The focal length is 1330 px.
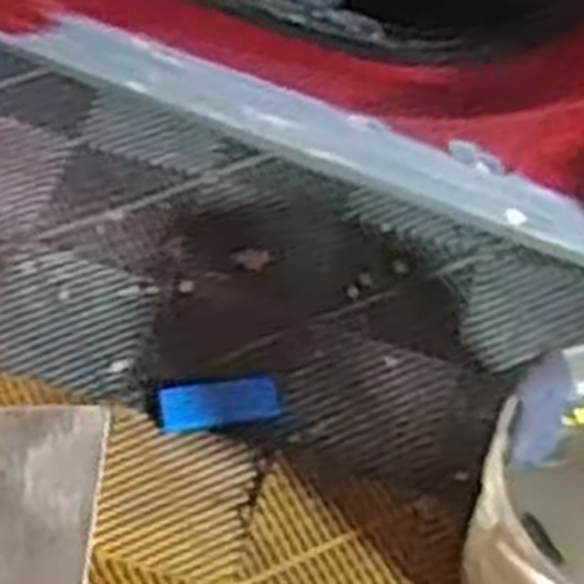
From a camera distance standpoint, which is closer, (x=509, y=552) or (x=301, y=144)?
(x=509, y=552)

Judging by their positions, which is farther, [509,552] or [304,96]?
[304,96]

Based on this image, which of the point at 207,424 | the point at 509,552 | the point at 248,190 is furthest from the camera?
the point at 248,190

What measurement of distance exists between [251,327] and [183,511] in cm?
25.4

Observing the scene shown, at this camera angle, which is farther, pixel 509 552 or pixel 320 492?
pixel 320 492

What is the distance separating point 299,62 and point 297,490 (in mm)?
488

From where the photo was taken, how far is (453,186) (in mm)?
1462

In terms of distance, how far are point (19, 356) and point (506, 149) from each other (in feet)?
2.106

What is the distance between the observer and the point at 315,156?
4.996 ft

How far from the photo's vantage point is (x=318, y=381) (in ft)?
5.289

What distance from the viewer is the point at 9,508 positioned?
33.3 cm

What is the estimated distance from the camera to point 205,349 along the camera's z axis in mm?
1623

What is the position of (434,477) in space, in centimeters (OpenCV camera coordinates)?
(16.7, 21.8, 155.7)

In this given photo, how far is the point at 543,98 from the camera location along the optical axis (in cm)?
136.3

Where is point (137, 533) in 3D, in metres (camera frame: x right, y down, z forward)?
(-0.176, 0.276, 1.497)

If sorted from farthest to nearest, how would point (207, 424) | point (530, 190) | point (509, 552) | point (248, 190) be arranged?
point (248, 190), point (207, 424), point (530, 190), point (509, 552)

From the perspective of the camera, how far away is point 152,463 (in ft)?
5.103

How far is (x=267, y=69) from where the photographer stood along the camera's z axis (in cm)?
150.5

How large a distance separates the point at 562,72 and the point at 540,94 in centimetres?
3.6

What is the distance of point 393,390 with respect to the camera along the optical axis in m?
1.608

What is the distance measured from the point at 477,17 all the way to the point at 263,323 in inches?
18.14

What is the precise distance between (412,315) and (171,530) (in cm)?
41.1

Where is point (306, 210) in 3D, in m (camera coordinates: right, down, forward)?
(0.018, -0.104, 1.735)
